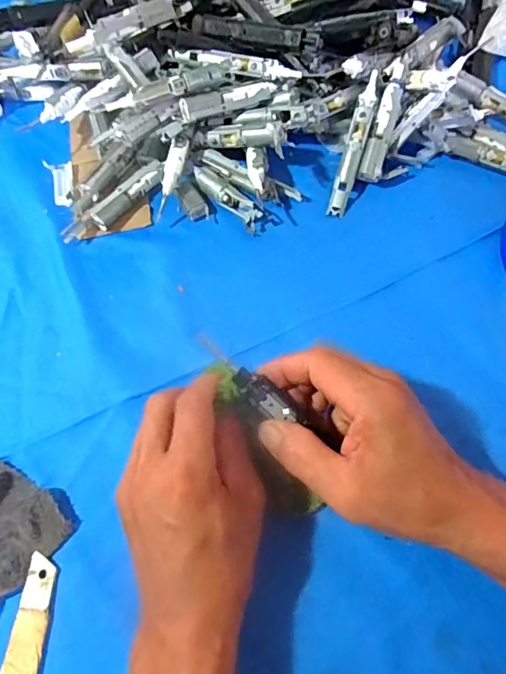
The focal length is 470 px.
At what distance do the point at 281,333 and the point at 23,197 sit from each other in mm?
272

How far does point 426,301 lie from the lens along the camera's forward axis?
37.6 cm

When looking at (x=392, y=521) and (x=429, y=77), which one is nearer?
(x=392, y=521)

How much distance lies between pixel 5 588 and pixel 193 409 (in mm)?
166

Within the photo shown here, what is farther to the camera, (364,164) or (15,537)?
(364,164)

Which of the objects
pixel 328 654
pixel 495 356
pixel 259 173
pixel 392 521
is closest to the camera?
pixel 392 521

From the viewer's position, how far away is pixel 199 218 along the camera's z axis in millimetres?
417

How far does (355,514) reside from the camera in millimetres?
258

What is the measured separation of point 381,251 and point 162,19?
0.296 metres

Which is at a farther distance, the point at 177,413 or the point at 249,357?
the point at 249,357

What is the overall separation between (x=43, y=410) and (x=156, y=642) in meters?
0.177

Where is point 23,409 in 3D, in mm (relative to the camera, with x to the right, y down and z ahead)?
(-170, 52, 357)

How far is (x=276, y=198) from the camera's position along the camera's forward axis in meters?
0.420

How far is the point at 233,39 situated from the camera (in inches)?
16.77

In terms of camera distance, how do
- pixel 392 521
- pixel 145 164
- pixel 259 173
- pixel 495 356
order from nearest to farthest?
pixel 392 521, pixel 495 356, pixel 259 173, pixel 145 164

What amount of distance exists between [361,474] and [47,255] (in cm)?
31.5

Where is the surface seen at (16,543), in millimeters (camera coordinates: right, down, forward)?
(-150, 130, 314)

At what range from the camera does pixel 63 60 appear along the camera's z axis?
435mm

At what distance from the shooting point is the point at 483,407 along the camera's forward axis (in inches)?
13.56

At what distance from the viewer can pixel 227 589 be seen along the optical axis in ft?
0.837

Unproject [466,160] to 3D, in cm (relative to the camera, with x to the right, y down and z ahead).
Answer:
(19.9, -16.5, 42.6)

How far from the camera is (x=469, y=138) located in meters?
0.426

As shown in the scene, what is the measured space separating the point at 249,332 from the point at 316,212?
0.131m
